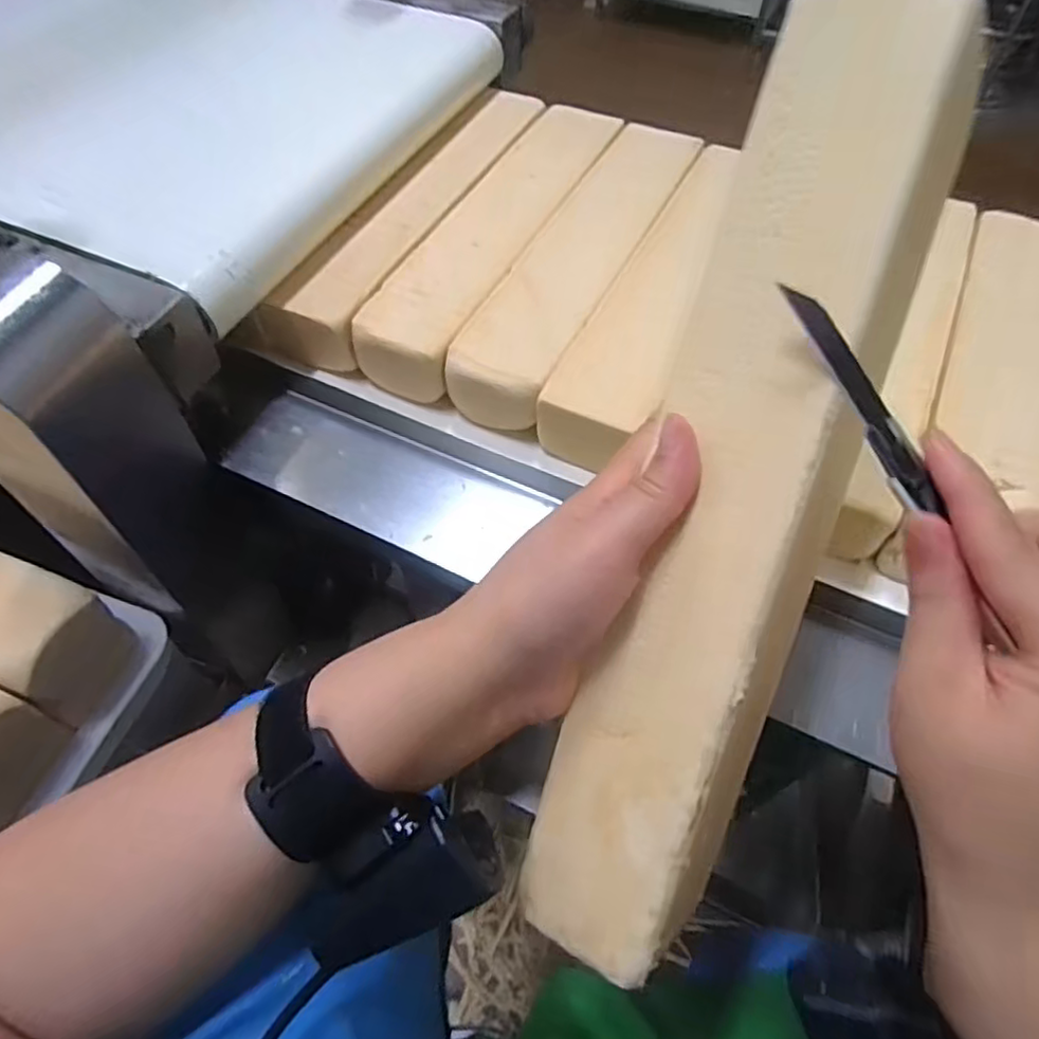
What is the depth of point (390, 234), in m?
0.566
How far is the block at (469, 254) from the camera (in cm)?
58.2
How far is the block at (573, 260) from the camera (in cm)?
56.2
